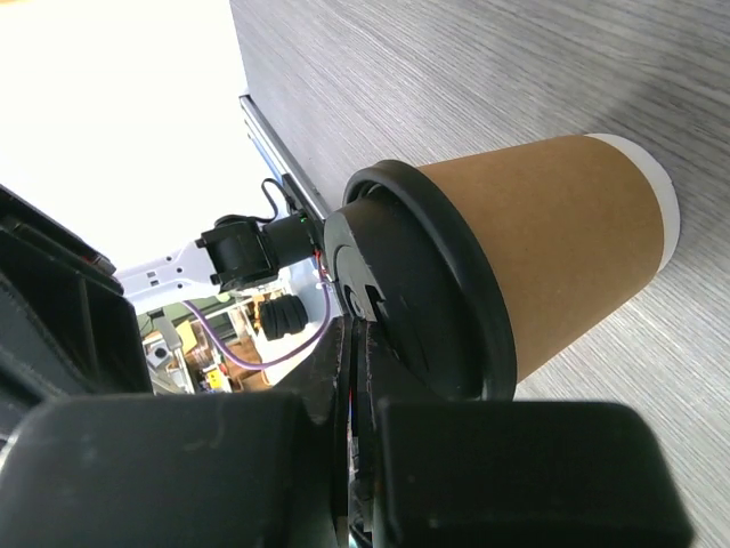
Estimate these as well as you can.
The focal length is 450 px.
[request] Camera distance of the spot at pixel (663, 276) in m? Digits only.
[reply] 0.162
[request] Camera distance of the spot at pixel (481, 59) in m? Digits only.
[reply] 0.204
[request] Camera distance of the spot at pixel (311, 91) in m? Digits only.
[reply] 0.427
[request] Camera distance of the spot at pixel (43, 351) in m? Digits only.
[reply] 0.129
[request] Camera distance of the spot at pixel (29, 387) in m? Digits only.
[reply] 0.130
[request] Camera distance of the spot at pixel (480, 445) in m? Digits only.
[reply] 0.032
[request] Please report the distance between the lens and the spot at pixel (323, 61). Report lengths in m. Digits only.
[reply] 0.374
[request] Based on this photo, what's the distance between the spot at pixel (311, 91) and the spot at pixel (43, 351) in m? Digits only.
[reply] 0.359
